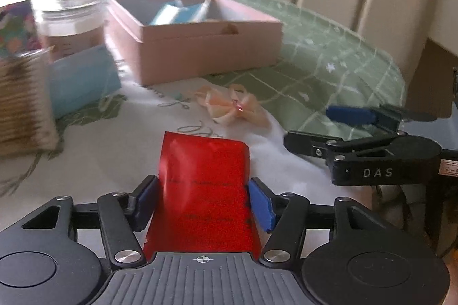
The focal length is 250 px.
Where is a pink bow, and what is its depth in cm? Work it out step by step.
Location: (230, 105)
Opposite edges: (199, 104), (260, 106)
Size in pixels = sqrt((260 - 199)**2 + (106 - 104)**2) = 61 px
Actual size ~ 5.9 cm
Depth = focal length * actual size / size in pixels = 250 * 5.9 / 61 = 24.2 cm
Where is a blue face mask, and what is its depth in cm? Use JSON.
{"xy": [83, 83], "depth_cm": 20.8}
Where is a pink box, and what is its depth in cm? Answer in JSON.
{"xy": [201, 44], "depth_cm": 26.8}
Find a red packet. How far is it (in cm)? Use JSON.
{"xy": [205, 189], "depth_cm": 13.7}
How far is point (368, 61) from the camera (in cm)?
42.8
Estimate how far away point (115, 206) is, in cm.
8.8
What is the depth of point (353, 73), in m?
0.299
